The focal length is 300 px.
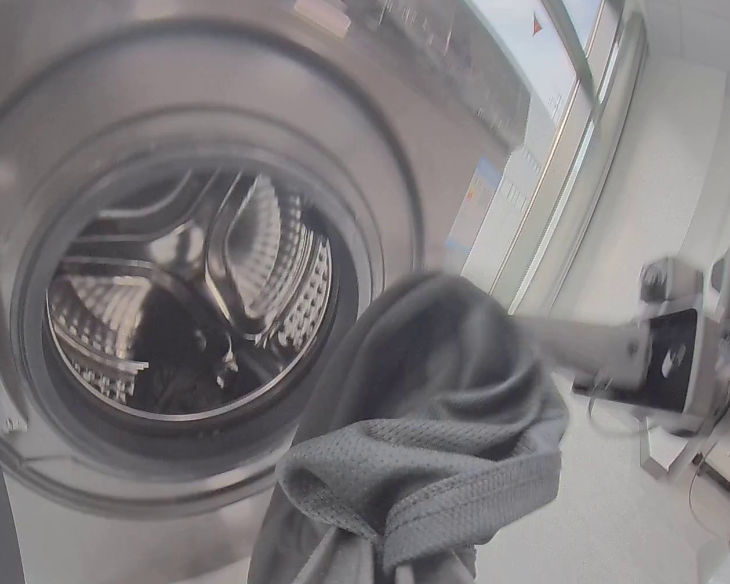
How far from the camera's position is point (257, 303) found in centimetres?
57.4

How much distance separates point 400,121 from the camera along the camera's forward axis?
24.3 centimetres

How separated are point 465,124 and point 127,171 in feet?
0.965

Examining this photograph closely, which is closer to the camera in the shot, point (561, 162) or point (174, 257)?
point (174, 257)

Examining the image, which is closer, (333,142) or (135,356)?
(333,142)

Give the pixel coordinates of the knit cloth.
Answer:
[434, 424]

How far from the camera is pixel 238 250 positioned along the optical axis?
1.664ft

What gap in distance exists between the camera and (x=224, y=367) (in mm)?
551

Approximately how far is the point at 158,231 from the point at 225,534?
0.459m

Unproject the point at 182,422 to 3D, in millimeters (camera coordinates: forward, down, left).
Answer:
(311, 152, 225)

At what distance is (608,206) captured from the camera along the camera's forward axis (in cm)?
176.2

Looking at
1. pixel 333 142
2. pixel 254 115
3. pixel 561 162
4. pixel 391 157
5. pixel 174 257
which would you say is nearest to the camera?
pixel 254 115

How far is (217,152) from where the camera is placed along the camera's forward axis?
17.7 centimetres

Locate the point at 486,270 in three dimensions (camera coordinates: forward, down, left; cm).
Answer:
(178.5, -14.4, -74.2)

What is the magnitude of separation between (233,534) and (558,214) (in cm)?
220.9

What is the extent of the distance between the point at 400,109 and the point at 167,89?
174 mm

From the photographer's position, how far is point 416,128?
0.255 meters

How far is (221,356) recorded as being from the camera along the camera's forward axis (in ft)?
1.813
